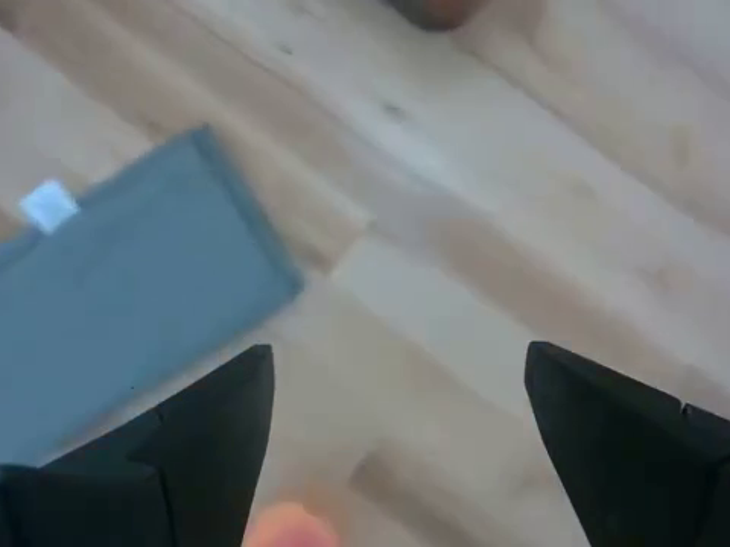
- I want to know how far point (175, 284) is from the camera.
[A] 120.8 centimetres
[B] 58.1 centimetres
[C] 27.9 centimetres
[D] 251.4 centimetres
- [C] 27.9 centimetres
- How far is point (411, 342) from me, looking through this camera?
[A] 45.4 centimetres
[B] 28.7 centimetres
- [B] 28.7 centimetres
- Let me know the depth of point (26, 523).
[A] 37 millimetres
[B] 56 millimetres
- [A] 37 millimetres
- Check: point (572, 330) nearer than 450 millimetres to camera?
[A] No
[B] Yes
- [B] Yes
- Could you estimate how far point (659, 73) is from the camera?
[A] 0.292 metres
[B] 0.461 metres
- [A] 0.292 metres
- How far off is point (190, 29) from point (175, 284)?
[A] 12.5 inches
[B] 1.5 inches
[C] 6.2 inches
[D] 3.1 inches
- [C] 6.2 inches
